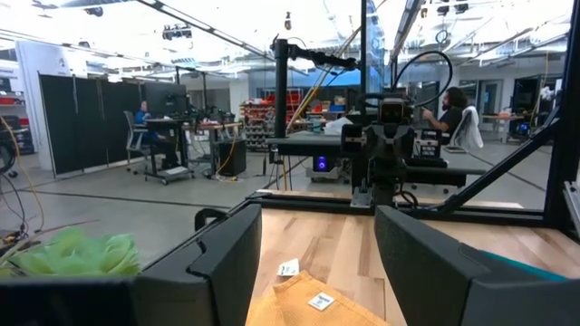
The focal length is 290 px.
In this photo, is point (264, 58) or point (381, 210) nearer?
point (381, 210)

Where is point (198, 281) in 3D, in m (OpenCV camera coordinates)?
(-0.018, 0.022, 0.056)

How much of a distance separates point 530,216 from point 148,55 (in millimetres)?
5941

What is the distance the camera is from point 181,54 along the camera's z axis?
5.214m

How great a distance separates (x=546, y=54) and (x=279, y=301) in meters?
5.863

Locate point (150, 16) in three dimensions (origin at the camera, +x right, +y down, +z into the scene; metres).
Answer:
(-2.414, -2.544, 4.949)

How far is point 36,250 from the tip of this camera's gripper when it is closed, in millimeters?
253

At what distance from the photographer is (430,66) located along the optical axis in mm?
4555

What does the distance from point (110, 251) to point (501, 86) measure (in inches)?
229.15

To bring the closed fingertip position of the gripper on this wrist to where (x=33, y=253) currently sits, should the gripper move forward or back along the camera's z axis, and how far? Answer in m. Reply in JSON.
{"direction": "forward", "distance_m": 0.119}

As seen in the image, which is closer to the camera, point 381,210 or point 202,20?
point 381,210

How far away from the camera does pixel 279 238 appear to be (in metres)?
0.629

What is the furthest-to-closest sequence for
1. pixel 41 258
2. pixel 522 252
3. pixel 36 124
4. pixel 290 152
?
1. pixel 36 124
2. pixel 290 152
3. pixel 522 252
4. pixel 41 258

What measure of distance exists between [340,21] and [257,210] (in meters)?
5.079

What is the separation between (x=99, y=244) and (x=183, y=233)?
244.9 cm

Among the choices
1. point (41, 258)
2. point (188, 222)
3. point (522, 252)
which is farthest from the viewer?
point (188, 222)

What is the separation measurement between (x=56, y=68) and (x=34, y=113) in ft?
2.647

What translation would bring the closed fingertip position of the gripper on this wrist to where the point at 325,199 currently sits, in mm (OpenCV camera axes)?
(82, 75, 712)

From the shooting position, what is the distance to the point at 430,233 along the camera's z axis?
0.261ft

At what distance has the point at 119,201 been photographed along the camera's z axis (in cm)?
342.1

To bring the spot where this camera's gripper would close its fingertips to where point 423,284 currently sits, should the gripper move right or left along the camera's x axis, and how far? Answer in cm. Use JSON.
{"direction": "right", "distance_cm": 2.3}

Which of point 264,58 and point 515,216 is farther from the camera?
point 264,58

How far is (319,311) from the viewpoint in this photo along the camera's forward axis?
1.273ft

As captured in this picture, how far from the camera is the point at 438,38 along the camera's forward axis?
15.052ft

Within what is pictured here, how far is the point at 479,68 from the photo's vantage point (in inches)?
185.40

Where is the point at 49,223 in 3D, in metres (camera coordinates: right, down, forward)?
(-2.396, 0.564, 2.858)

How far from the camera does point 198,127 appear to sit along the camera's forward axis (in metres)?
4.482
